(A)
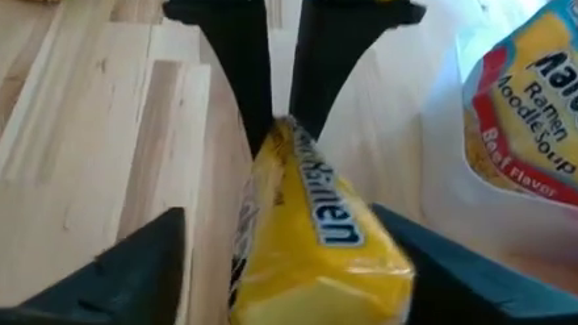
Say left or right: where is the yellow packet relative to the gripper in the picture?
right
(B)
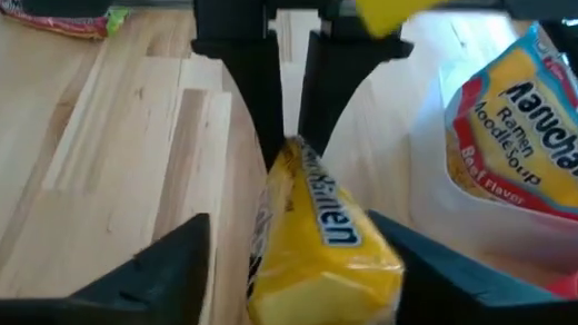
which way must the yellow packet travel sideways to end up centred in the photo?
left
